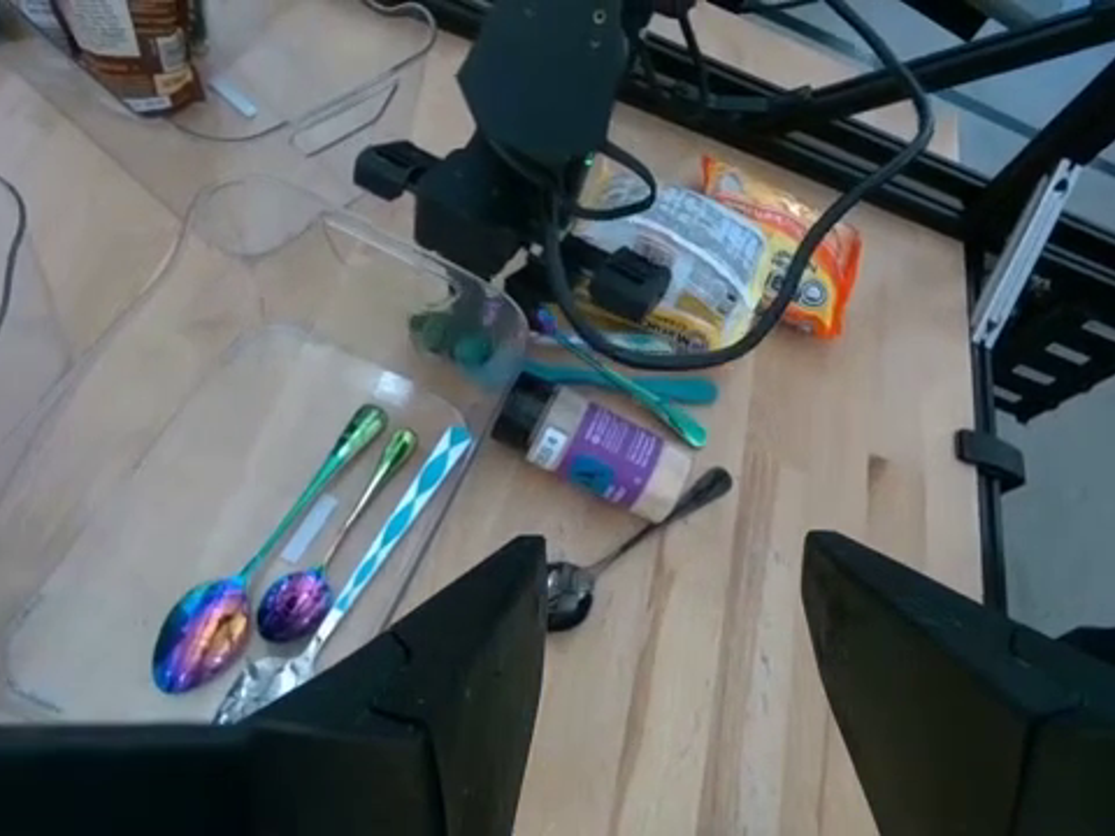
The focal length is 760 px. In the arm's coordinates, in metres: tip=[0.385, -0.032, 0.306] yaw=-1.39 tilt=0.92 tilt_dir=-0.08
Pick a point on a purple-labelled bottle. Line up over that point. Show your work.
Purple-labelled bottle: at (595, 447)
Going straight down, the gripper lands at: (421, 768)
Error right in the image ≈ 0.070 m
Error up in the image ≈ 0.160 m
Image right, in the arm's axes = (cos(yaw), sin(yaw)) = (cos(-1.39), sin(-1.39)) = (0.180, -0.984)
Image up, in the arm's axes = (-sin(yaw), cos(yaw)) = (0.984, 0.180)
Move = error right × image right + error up × image up = 0.070 × (0.180, -0.984) + 0.160 × (0.984, 0.180) = (0.170, -0.040) m
Target = tip + move = (0.385, -0.032) + (0.170, -0.040) = (0.555, -0.072) m
Length of the move = √(0.170² + (-0.040)²) = 0.175 m
Lined up before moving (within 0.02 m)? 0.175 ≥ 0.02, so no
